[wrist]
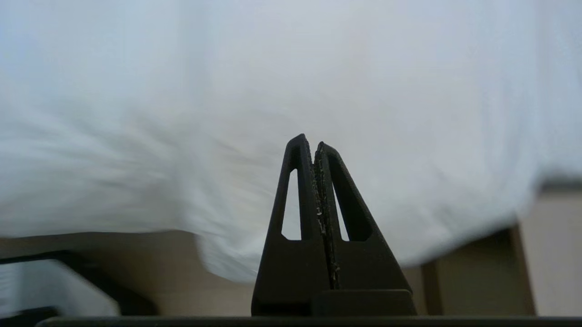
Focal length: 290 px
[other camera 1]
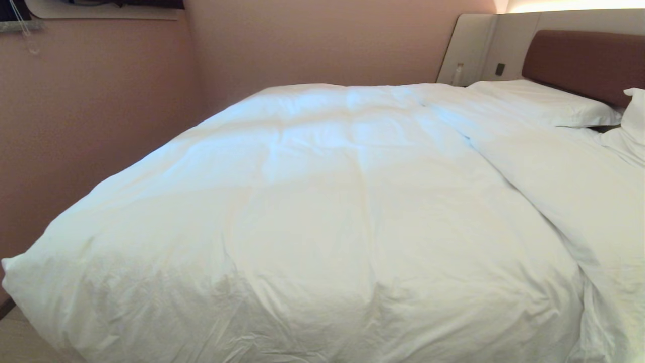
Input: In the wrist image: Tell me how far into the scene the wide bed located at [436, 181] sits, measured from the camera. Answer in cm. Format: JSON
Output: {"result_cm": 34.5}
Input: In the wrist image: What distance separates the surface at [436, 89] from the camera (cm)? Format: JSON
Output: {"result_cm": 31.8}
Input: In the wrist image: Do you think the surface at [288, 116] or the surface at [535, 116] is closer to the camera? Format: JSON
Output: {"result": "surface at [288, 116]"}
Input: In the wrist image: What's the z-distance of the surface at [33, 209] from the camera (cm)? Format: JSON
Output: {"result_cm": 34.6}
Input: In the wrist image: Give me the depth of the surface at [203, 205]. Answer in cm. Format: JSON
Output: {"result_cm": 33.8}
